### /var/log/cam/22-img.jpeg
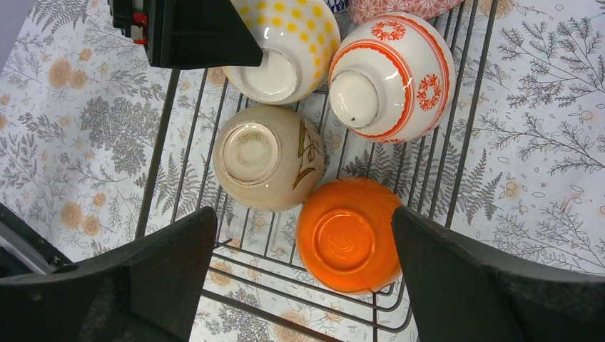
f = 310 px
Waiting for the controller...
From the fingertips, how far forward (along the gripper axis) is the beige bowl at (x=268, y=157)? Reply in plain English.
Along where the gripper points, the separation between its tips and the beige bowl at (x=268, y=157) is 10.8 centimetres.
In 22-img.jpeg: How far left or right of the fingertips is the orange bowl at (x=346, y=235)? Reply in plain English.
With respect to the gripper tips, the lateral displacement of the orange bowl at (x=346, y=235) is 3.5 centimetres right.
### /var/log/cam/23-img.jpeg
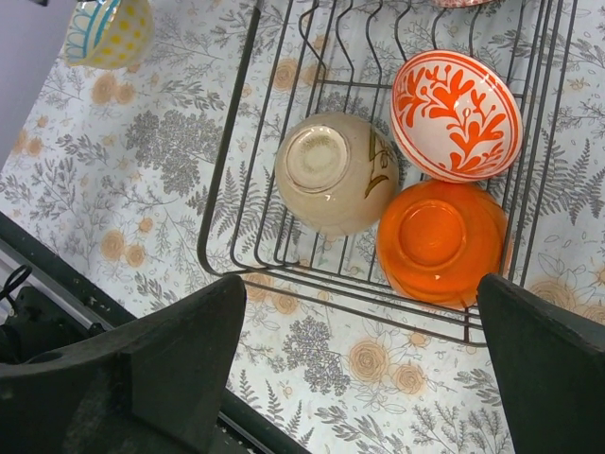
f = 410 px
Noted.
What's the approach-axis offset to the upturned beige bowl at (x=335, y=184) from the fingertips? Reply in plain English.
Along the gripper's pointing direction, the upturned beige bowl at (x=335, y=184) lies ahead of the fingertips by 16.2 centimetres.
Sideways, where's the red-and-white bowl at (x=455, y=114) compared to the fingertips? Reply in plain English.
The side offset from the fingertips to the red-and-white bowl at (x=455, y=114) works out to 8.3 centimetres right.
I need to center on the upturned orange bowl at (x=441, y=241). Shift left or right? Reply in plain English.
Relative to the end effector, the upturned orange bowl at (x=441, y=241) falls on the right.
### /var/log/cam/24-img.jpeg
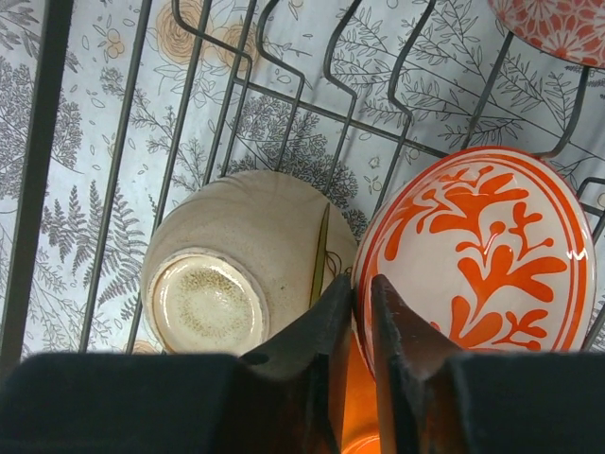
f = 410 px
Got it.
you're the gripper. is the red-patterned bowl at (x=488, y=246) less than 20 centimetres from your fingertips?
Yes
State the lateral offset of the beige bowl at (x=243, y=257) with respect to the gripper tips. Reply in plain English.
With respect to the gripper tips, the lateral displacement of the beige bowl at (x=243, y=257) is 5.0 centimetres left.
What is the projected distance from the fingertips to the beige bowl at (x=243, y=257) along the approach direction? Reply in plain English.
Depth-wise, along the approach, the beige bowl at (x=243, y=257) lies in front of the fingers by 2.0 centimetres.
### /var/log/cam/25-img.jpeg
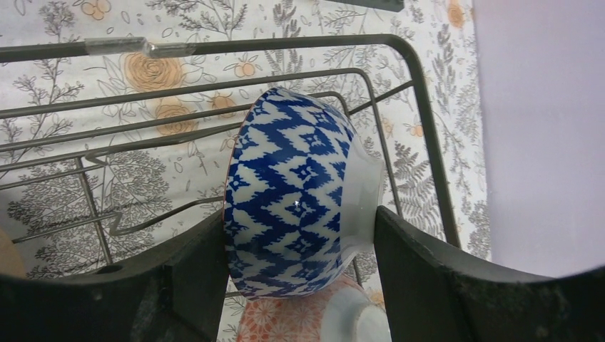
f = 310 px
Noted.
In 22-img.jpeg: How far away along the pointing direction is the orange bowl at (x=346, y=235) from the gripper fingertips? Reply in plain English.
The axial distance from the jaws to the orange bowl at (x=346, y=235) is 4.7 centimetres.
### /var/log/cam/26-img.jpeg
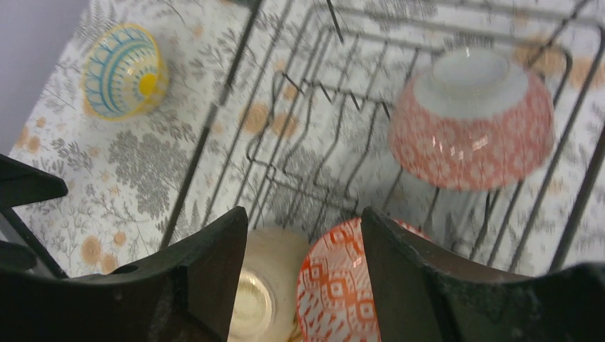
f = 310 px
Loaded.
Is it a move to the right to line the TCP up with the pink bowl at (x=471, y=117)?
Yes
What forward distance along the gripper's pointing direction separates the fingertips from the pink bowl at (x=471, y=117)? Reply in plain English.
Looking down the gripper's axis, the fingertips are behind the pink bowl at (x=471, y=117) by 6.7 centimetres.
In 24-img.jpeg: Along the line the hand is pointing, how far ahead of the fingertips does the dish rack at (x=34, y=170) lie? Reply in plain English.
The approach-axis offset between the TCP and the dish rack at (x=34, y=170) is 4.3 centimetres.
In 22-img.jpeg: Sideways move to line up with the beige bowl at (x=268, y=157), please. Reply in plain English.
The left/right displacement of the beige bowl at (x=268, y=157) relative to the tool tip is 3.3 centimetres left.
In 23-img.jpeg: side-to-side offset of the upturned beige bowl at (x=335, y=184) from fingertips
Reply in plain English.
For the fingers to line up with the upturned beige bowl at (x=335, y=184), the hand should shift 2.2 centimetres left.
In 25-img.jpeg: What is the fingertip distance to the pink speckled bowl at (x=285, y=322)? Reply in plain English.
The distance from the fingertips to the pink speckled bowl at (x=285, y=322) is 6.6 centimetres.
